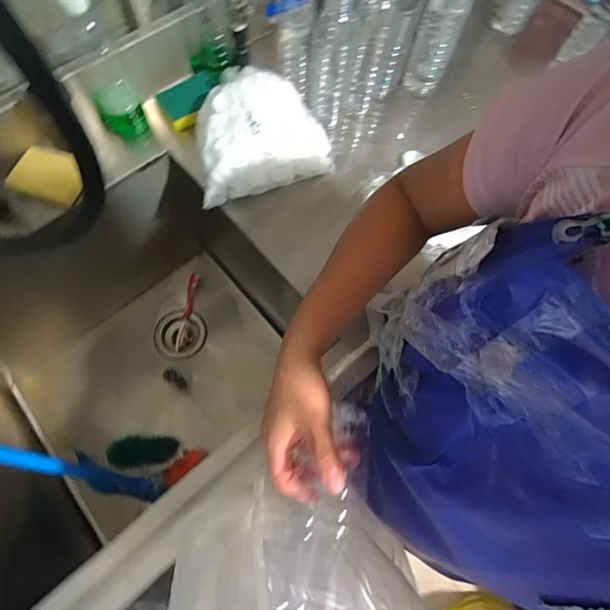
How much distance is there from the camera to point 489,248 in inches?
10.25

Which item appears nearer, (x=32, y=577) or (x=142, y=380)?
(x=32, y=577)

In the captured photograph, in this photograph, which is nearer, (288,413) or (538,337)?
(538,337)

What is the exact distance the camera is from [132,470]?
0.776 m

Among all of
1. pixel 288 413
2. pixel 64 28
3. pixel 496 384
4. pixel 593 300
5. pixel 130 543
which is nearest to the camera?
pixel 593 300

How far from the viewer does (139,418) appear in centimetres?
97.8

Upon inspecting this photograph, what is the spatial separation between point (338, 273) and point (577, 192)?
196mm

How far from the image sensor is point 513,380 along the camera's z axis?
23.5 centimetres

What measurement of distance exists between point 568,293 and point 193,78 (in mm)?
680

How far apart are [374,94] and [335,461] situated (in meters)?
0.612

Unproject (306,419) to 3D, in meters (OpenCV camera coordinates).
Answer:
(0.000, 0.094, 0.329)

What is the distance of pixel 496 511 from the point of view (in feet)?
0.852

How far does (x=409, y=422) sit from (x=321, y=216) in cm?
35.8

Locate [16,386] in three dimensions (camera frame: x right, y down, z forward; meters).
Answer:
(-0.613, 0.171, 0.820)

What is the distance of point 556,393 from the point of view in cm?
21.2

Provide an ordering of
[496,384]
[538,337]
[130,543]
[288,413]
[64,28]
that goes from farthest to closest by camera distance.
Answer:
[64,28]
[130,543]
[288,413]
[496,384]
[538,337]

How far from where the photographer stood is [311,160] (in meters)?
0.594

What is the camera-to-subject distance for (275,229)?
1.969ft

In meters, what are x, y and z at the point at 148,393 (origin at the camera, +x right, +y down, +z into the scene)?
(-0.394, 0.219, 0.980)

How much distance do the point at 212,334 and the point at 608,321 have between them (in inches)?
31.99

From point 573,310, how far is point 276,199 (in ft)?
1.546

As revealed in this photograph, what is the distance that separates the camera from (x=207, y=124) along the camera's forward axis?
1.872 feet

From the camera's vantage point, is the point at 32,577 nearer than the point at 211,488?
No
